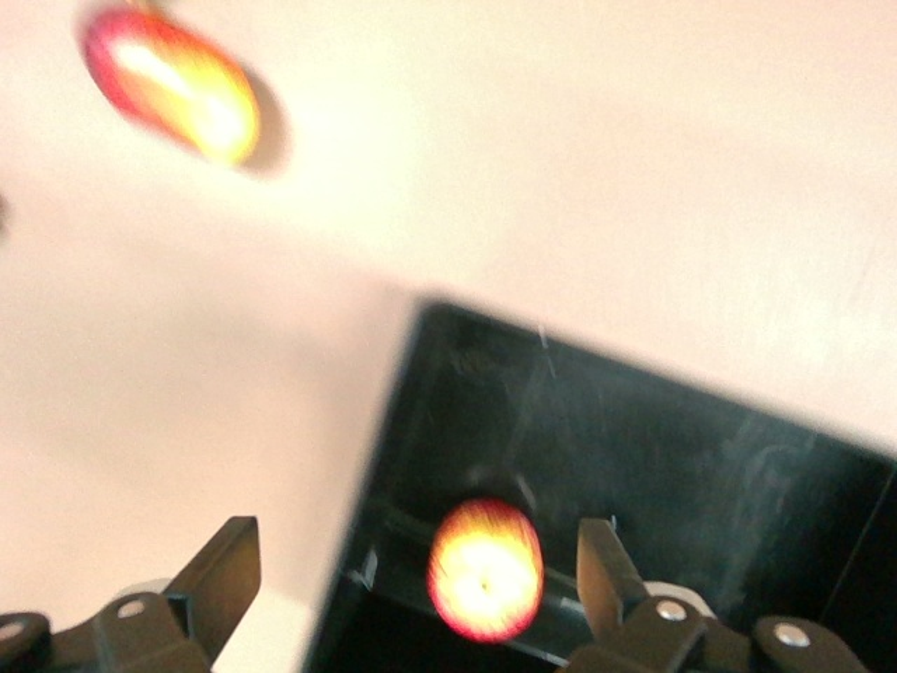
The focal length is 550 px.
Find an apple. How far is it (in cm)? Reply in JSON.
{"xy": [484, 574], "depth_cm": 31.0}
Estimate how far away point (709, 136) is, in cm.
32.8
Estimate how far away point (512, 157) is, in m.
0.344
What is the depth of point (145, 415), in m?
0.400
